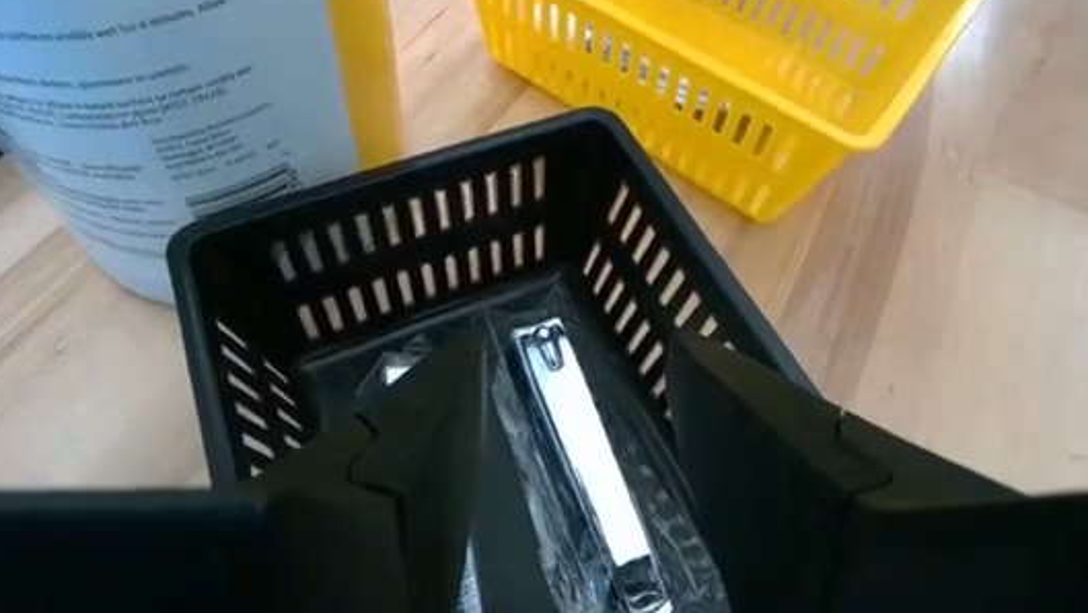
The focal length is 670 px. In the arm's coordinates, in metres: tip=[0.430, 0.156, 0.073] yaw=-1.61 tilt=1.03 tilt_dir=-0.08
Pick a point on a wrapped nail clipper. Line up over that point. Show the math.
Wrapped nail clipper: at (581, 470)
Spot straight below the gripper: (544, 501)
Gap right in the image: about 0.010 m
Gap up in the image: about 0.006 m
Image right, in the arm's axes = (cos(yaw), sin(yaw)) = (cos(-1.61), sin(-1.61)) = (-0.039, -0.999)
Image up, in the arm's axes = (-sin(yaw), cos(yaw)) = (0.999, -0.039)
Move = gap right * image right + gap up * image up = 0.010 * (-0.039, -0.999) + 0.006 * (0.999, -0.039) = (0.006, -0.010) m
Goal = tip + move = (0.430, 0.156) + (0.006, -0.010) = (0.436, 0.146) m
Length of the move = sqrt(0.006^2 + (-0.010)^2) = 0.012 m
Lined up already (within 0.02 m)? 0.012 < 0.02, so yes
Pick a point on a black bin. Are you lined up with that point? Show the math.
Black bin: at (472, 274)
Spot straight below the gripper: (544, 501)
Gap right in the image: about -0.021 m
Gap up in the image: about 0.064 m
Image right, in the arm's axes = (cos(yaw), sin(yaw)) = (cos(-1.61), sin(-1.61)) = (-0.039, -0.999)
Image up, in the arm's axes = (-sin(yaw), cos(yaw)) = (0.999, -0.039)
Move = gap right * image right + gap up * image up = -0.021 * (-0.039, -0.999) + 0.064 * (0.999, -0.039) = (0.065, 0.018) m
Goal = tip + move = (0.430, 0.156) + (0.065, 0.018) = (0.495, 0.174) m
Length of the move = sqrt(0.065^2 + 0.018^2) = 0.067 m
Lined up (within 0.02 m)? 0.067 >= 0.02, so no
